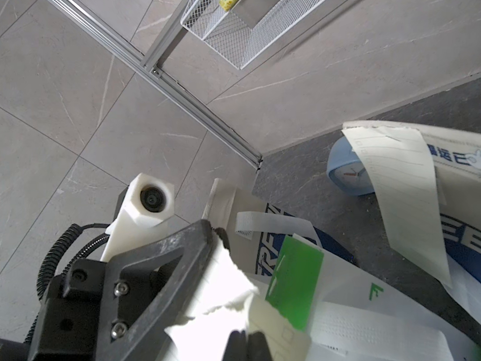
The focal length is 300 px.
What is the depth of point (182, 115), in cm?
88.3
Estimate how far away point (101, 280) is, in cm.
16.5
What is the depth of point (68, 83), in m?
0.719
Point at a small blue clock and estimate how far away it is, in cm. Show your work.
Location: (346, 173)
Edges: (331, 148), (361, 195)
Size in pixels = sqrt((361 - 331)^2 + (195 - 148)^2) = 56 px
Physical size: about 9.7 cm
Distance from the camera = focal length * physical size / size in pixels = 300 * 9.7 / 56 = 52.0 cm
